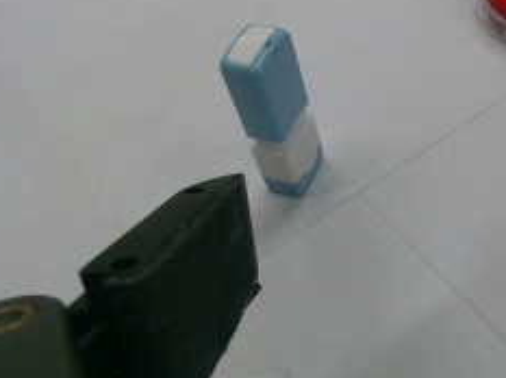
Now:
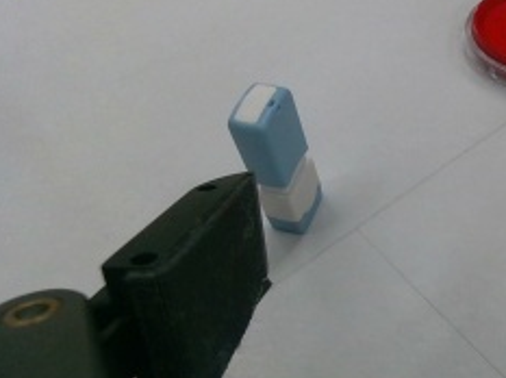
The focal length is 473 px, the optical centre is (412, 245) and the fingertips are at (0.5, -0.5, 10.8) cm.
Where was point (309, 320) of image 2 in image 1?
[307, 288]
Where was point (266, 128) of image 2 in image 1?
[262, 72]
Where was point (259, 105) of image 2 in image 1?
[255, 46]
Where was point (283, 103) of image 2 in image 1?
[281, 45]
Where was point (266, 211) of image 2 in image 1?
[261, 173]
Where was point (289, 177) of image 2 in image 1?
[287, 131]
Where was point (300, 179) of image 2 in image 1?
[299, 136]
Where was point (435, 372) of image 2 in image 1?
[443, 345]
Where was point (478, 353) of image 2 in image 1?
[490, 325]
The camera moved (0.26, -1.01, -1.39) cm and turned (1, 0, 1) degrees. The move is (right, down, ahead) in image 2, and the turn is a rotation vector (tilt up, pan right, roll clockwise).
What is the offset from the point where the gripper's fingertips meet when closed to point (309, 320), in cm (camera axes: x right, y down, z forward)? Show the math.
Same point in image 1: (307, 288)
Lens distortion: small
Corrected for the turn = (307, 288) rotated by (-1, 0, -1) degrees = (308, 298)
Disparity in y = 298 − 320 = -22 px
Pixels from centre = 298 − 245 = 53 px
Depth = (focal length × move down − pixels from centre × move ahead) / disparity = (473 × (-1.01) − 53 × (-1.39)) / (-22) = (-477.73 − (-73.67)) / (-22) = -404.06 / (-22) = 18.4 cm
Right of the camera = (x − centre x) × depth / focal length = (309 − 412) × 18.4 / 473 = -4.0 cm
Down from the camera = (y − centre y) × depth / focal length = (320 − 245) × 18.4 / 473 = 2.9 cm
From the fingertips = (right, down, depth) − fingertips = (-4.0, 2.9, 18.4) − (0.5, -0.5, 10.8) = (-4.5, 3.4, 7.6) cm
Is that point where the fingertips would close? no
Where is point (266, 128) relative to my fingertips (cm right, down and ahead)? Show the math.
Same point in image 1: (262, 72)
Lens distortion: small
Corrected for the turn = (262, 72) rotated by (-1, 0, -1) degrees = (260, 84)
Disparity in y = 84 − 128 = -44 px
Pixels from centre = 84 − 245 = -161 px
Depth = (focal length × move down − pixels from centre × move ahead) / disparity = (473 × (-1.01) − (-161) × (-1.39)) / (-44) = (-477.73 − 223.79) / (-44) = -701.52 / (-44) = 15.9 cm
Right of the camera = (x − centre x) × depth / focal length = (266 − 412) × 15.9 / 473 = -4.9 cm
Down from the camera = (y − centre y) × depth / focal length = (128 − 245) × 15.9 / 473 = -3.9 cm
From the fingertips = (right, down, depth) − fingertips = (-4.9, -3.9, 15.9) − (0.5, -0.5, 10.8) = (-5.4, -3.4, 5.1) cm
Is that point where the fingertips would close? no
